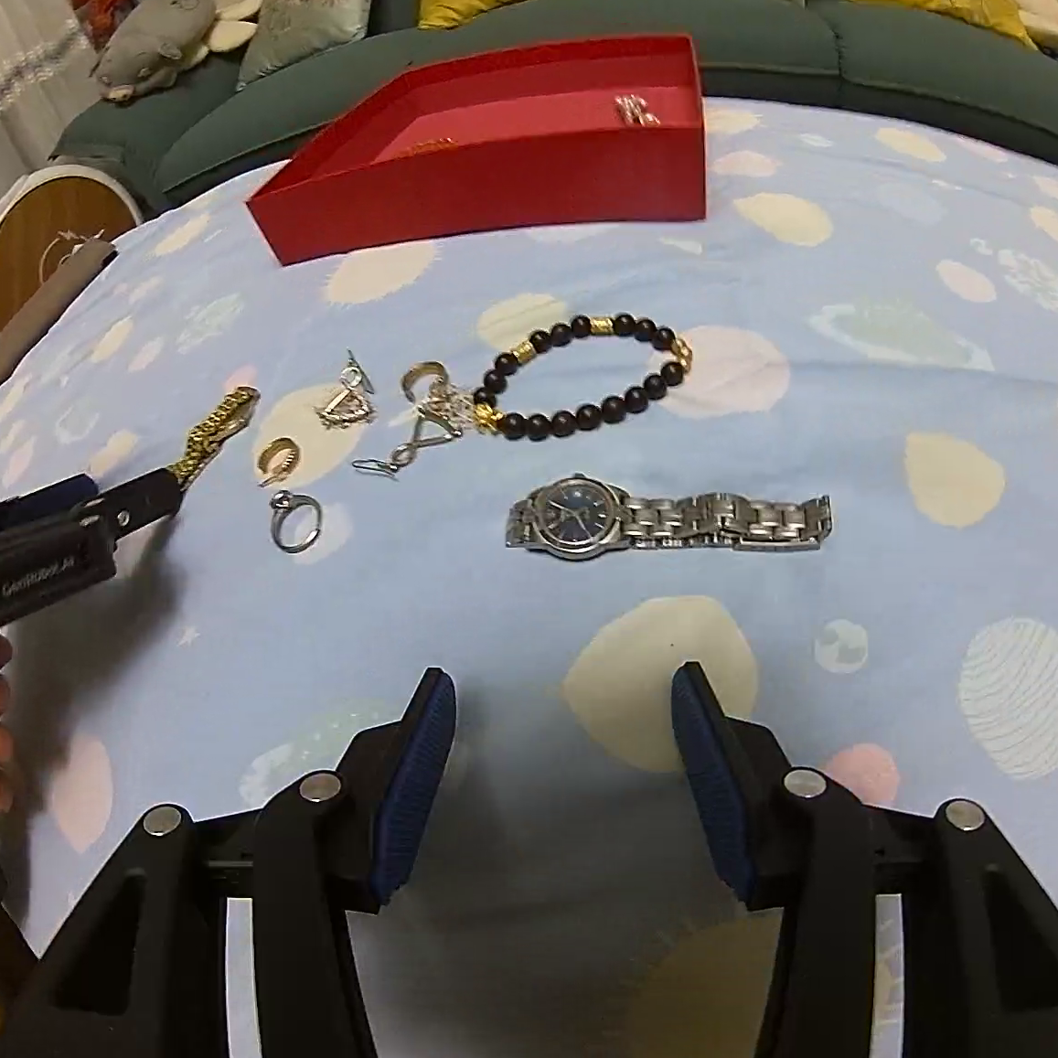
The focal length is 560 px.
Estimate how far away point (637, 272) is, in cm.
20.8
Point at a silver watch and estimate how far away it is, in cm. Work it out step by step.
Location: (667, 518)
Endpoints: (507, 518), (831, 518)
Apparent size = 831 - 507 = 324 px
Real size ~ 9.0 cm
Distance from the camera = focal length * real size / apparent size = 560 * 9.0 / 324 = 15.6 cm
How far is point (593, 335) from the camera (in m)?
0.193
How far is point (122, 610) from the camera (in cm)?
17.3
